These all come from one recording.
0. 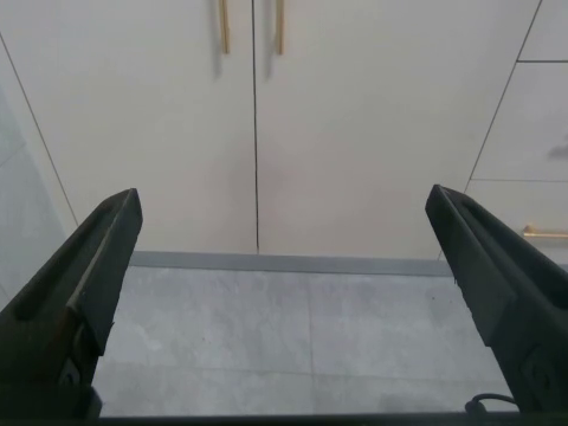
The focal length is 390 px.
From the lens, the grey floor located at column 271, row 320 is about 0.92 m away.
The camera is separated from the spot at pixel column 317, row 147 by 0.75 m.
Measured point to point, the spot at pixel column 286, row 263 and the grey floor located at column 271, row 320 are 0.17 m apart.
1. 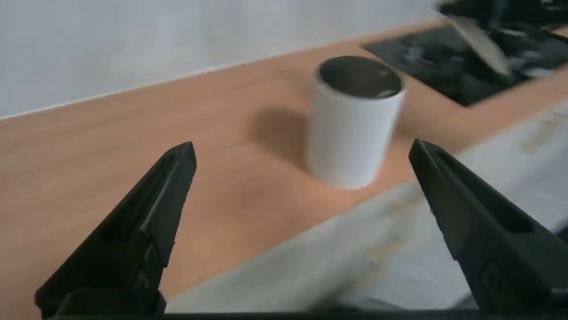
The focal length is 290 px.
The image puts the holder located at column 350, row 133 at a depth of 0.48 m.
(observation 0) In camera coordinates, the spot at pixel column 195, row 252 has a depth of 0.92 m.
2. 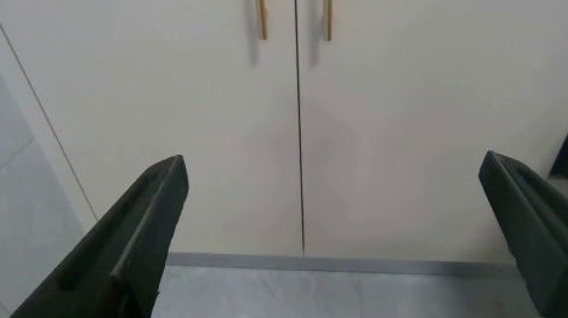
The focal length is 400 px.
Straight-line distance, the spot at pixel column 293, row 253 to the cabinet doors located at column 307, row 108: 0.36 m.
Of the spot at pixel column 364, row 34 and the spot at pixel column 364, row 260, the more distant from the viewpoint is the spot at pixel column 364, row 260.
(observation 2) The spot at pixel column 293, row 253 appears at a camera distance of 0.84 m.
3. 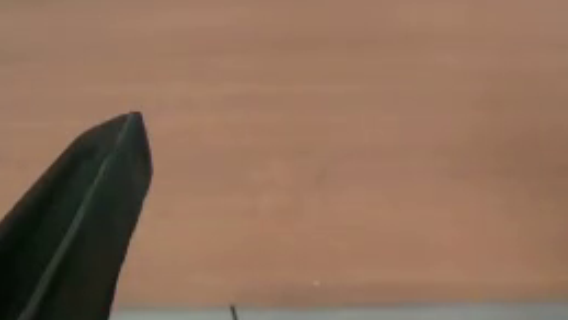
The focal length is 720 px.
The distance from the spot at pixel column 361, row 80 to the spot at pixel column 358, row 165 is 0.11 m.
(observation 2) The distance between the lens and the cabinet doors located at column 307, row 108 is 0.62 m.
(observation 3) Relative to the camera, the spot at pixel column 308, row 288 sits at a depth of 0.39 m.
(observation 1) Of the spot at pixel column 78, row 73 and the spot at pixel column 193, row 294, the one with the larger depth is the spot at pixel column 78, row 73.
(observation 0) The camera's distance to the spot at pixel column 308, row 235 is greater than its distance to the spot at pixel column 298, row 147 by 0.15 m.
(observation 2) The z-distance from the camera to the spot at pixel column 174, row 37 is 0.57 m.
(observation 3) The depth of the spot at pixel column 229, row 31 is 0.64 m.
